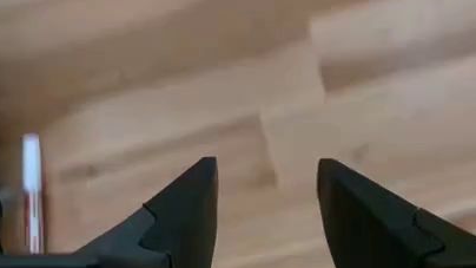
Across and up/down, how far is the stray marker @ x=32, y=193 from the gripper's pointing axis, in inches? The gripper should go 5.5 inches left and 2.8 inches down.
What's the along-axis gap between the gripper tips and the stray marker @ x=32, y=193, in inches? About 4.2 inches, forward only.
